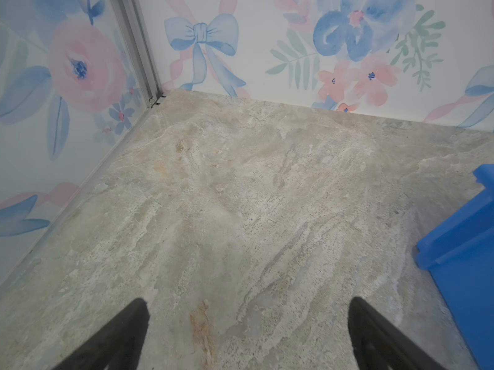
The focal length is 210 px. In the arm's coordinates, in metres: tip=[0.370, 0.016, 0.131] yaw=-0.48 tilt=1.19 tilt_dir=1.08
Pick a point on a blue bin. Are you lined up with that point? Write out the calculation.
Blue bin: at (484, 255)
Going straight down, the gripper lands at: (243, 346)
Offset right in the picture ≈ 0.200 m
Offset up in the picture ≈ 0.049 m
Picture right, in the arm's axes = (cos(yaw), sin(yaw)) = (cos(-0.48), sin(-0.48)) = (0.887, -0.462)
Picture up, in the arm's axes = (-sin(yaw), cos(yaw)) = (0.462, 0.887)
Move = offset right × picture right + offset up × picture up = 0.200 × (0.887, -0.462) + 0.049 × (0.462, 0.887) = (0.200, -0.049) m
Goal = tip + move = (0.370, 0.016) + (0.200, -0.049) = (0.570, -0.033) m
Length of the move = √(0.200² + (-0.049)²) = 0.206 m
Lined up (within 0.02 m)? 0.206 ≥ 0.02, so no
